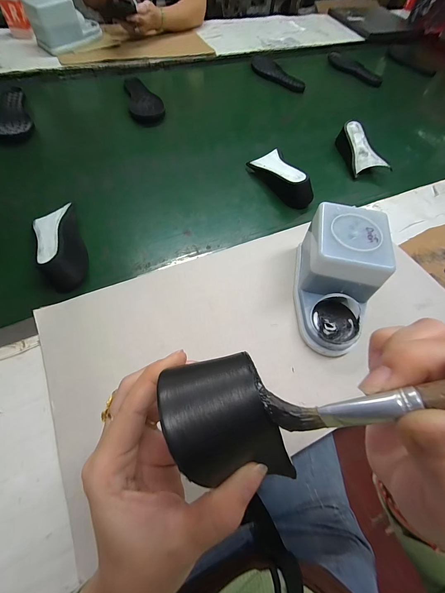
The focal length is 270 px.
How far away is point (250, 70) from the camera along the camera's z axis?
0.869 metres

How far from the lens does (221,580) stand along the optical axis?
1.107 feet

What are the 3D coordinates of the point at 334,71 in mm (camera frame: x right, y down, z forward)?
(383, -767, 909)

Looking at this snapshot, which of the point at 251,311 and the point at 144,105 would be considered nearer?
the point at 251,311

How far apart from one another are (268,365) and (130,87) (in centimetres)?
83.2

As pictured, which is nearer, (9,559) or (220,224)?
(9,559)

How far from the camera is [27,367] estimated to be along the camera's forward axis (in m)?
0.339

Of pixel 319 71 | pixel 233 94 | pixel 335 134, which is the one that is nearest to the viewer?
pixel 335 134

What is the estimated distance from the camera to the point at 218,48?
904 millimetres

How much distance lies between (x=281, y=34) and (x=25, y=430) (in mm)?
1423

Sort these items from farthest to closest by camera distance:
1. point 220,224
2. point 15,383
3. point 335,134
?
point 335,134, point 220,224, point 15,383

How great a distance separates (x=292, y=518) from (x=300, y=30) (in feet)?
4.980

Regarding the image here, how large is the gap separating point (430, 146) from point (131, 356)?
1595 millimetres

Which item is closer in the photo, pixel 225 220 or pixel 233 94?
pixel 225 220

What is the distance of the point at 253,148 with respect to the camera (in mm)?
656

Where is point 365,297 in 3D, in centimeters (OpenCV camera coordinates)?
(20.1, 0.2, 37.3)

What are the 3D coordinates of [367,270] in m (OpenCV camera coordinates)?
(0.179, -0.032, 0.328)

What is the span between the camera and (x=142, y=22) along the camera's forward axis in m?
0.835

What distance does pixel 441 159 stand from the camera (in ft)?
3.998

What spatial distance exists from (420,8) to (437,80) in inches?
11.92

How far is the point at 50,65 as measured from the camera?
0.755 metres

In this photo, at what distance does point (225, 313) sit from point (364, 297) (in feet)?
0.649

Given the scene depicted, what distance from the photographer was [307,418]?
11.3 centimetres
